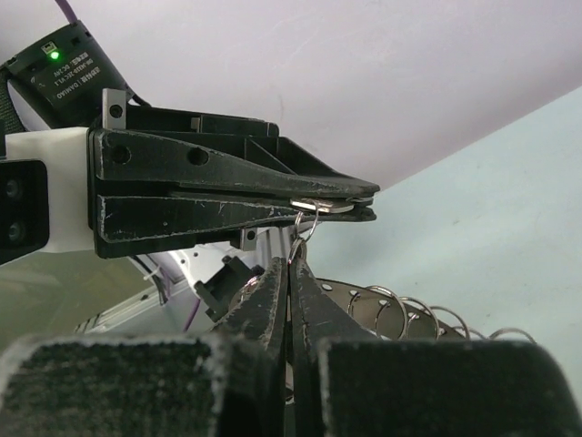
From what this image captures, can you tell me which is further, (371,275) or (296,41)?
(296,41)

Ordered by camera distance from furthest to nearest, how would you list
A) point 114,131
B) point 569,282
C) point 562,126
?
1. point 562,126
2. point 569,282
3. point 114,131

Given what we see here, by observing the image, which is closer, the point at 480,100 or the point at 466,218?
the point at 466,218

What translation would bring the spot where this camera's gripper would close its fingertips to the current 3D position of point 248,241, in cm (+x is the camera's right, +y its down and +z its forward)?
(-2.5, -0.4, 8.3)

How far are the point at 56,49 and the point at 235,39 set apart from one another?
0.48 meters

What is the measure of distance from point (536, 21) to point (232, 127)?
70.6cm

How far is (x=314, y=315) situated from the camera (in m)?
0.09

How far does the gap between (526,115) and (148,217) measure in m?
0.71

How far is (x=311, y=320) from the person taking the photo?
8.5 centimetres

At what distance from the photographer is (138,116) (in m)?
0.19

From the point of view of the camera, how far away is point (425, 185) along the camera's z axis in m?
0.67

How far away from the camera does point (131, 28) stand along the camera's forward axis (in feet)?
2.04

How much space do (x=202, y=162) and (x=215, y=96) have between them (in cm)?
55.1

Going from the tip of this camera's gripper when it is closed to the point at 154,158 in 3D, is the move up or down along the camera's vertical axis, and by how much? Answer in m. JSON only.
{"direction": "up", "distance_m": 0.043}

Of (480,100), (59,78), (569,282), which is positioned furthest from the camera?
(480,100)

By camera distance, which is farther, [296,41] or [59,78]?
[296,41]

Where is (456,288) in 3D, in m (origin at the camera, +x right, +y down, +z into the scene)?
(0.204, 0.086, 0.481)

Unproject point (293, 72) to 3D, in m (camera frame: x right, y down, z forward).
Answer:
(0.004, -0.252, 0.676)

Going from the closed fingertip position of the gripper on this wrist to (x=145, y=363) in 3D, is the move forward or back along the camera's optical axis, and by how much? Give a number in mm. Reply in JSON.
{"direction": "back", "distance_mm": 116}

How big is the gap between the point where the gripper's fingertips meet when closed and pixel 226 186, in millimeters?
50

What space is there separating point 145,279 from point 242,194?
0.78 m

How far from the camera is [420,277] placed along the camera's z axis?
52.5 cm

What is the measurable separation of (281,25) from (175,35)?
0.563 feet

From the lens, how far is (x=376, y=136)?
0.74 metres

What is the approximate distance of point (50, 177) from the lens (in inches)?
6.29

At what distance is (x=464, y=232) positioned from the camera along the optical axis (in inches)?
21.49

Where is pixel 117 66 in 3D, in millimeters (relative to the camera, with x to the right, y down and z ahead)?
(-288, -251, 647)
